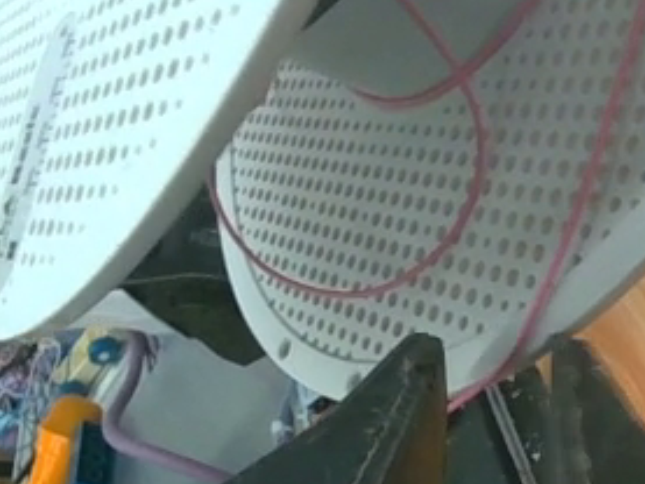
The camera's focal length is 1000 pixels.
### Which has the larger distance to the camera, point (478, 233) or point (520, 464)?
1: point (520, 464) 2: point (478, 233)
1

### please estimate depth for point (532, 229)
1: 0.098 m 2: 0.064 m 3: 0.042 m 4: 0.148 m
4

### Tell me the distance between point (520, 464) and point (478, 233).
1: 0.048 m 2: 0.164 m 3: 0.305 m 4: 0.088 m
3

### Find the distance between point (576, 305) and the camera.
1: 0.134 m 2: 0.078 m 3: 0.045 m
1

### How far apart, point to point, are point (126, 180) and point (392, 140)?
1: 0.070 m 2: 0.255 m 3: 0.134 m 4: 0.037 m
1

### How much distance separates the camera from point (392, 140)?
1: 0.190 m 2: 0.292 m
1

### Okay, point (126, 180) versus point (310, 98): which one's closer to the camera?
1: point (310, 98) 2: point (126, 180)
2

